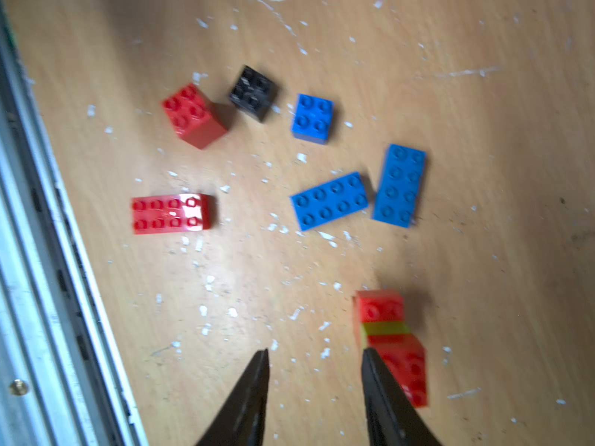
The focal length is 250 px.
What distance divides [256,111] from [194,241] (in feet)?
0.425

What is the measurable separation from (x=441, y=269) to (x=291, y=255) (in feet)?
0.460

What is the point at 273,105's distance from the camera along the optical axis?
24.0cm

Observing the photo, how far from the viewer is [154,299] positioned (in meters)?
0.255

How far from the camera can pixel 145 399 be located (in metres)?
0.257

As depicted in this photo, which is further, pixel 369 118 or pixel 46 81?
pixel 46 81

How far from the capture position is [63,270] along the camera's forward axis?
0.927 ft

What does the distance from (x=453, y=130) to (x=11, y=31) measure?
17.67 inches

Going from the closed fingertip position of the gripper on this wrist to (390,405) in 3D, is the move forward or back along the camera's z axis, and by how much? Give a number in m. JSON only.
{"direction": "back", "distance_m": 0.029}

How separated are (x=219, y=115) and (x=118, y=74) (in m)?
0.110

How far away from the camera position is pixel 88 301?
0.280 m

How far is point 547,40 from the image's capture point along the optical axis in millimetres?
215

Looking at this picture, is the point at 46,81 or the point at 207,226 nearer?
the point at 207,226

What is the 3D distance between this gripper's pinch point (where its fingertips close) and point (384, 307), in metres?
0.098

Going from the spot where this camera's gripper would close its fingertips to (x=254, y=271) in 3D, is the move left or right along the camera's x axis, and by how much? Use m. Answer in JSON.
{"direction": "left", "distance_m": 0.046}

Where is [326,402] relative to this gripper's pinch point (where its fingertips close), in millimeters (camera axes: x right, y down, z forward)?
(24, 110, 144)

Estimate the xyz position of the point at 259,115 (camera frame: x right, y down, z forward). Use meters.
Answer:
(-0.034, -0.092, 0.229)

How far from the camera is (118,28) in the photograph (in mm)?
255

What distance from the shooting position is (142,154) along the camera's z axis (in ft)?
0.834

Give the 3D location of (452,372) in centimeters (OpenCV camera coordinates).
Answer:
(14.5, 13.0, 22.8)

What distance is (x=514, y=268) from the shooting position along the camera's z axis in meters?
0.221

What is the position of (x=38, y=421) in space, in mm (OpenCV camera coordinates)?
(-258, 185, 263)

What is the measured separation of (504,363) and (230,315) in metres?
0.259

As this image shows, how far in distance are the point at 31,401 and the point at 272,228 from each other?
292 millimetres
